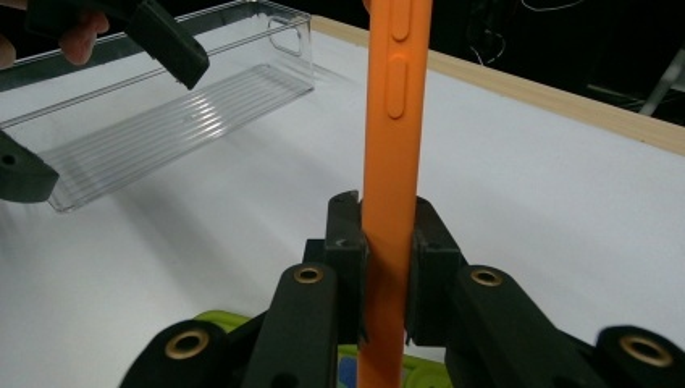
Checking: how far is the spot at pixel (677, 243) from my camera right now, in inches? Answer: 8.5 in
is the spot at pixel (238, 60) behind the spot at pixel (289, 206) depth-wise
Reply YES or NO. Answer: YES
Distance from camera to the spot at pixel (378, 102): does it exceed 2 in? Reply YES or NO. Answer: YES
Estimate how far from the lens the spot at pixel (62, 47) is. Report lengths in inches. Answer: 6.5 in
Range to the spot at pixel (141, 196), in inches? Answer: 10.3 in
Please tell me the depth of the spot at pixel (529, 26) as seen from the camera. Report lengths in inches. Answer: 50.3 in
